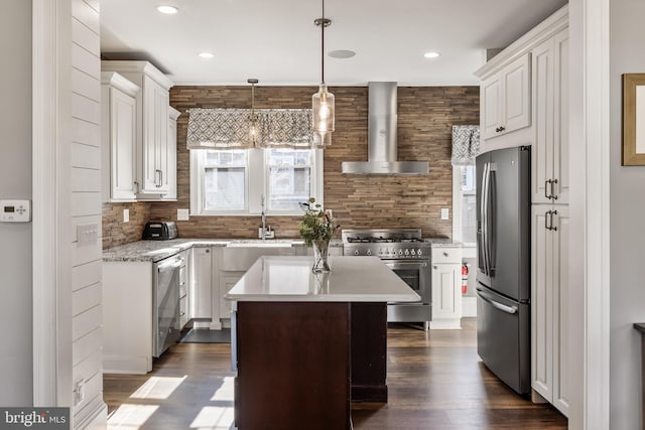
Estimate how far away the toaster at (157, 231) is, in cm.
489.1
